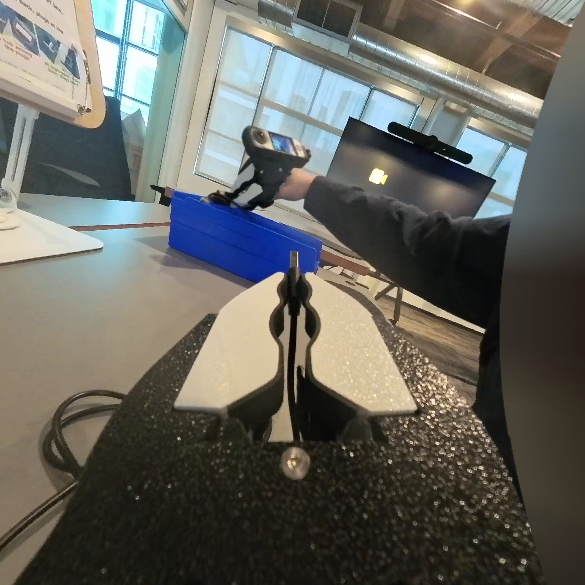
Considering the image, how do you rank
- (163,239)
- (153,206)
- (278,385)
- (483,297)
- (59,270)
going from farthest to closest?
(153,206)
(163,239)
(483,297)
(59,270)
(278,385)

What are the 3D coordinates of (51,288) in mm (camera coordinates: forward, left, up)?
(237, 232, 4)

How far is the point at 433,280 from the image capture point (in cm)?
39.2

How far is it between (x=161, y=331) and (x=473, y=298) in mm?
410

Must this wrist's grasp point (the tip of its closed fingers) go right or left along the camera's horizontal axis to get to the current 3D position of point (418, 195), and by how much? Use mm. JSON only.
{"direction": "right", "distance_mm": 1379}

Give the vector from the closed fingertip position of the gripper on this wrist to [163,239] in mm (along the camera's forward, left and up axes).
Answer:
(355, 264, 98)

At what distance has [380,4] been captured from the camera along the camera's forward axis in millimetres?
2683

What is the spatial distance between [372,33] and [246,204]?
3.674m

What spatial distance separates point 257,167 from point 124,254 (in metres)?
0.278

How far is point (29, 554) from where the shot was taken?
9.4cm

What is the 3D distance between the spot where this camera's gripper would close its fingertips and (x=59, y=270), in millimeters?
286

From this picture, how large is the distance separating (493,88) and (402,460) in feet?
13.985

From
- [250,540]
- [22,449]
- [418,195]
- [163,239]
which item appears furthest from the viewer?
[418,195]

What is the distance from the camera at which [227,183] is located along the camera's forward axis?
4.094 metres

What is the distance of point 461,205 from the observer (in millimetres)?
2671

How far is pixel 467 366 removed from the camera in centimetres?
271.9

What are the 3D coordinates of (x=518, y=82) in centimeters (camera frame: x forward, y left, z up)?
(289.0, -266.4, 247.4)

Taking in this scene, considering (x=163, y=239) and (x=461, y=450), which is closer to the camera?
(x=461, y=450)

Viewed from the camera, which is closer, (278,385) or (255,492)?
(255,492)

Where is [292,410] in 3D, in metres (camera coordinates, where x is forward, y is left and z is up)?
(0.155, 0.000, -0.075)

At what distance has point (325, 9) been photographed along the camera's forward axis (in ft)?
8.611

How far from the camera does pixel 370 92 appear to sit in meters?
3.600

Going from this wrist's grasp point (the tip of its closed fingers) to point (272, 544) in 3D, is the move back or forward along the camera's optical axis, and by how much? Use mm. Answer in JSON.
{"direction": "back", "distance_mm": 104}

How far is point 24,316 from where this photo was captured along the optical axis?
0.195 m

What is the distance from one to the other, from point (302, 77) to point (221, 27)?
1.277 m

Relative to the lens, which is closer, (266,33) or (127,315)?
(127,315)

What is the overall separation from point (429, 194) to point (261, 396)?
10.481ft
